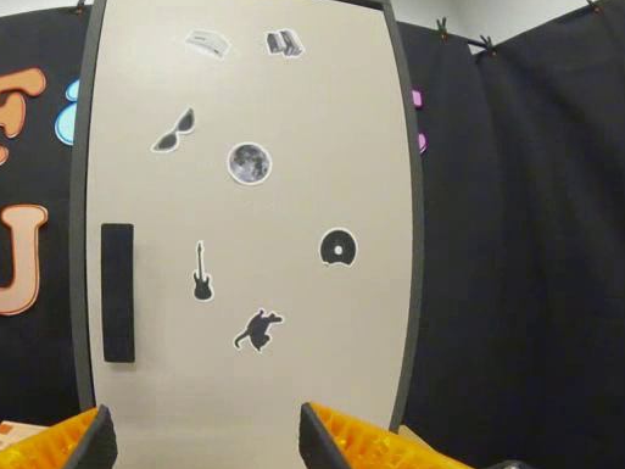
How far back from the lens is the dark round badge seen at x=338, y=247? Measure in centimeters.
Approx. 41 cm

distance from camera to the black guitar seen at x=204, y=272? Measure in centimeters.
Approx. 36 cm

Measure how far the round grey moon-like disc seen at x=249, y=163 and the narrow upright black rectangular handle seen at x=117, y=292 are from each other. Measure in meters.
Approx. 0.19 m

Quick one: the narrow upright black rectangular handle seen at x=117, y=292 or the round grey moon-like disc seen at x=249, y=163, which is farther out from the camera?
The round grey moon-like disc

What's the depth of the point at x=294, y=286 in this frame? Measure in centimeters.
Approx. 39 cm

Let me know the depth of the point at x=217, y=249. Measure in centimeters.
Approx. 37 cm

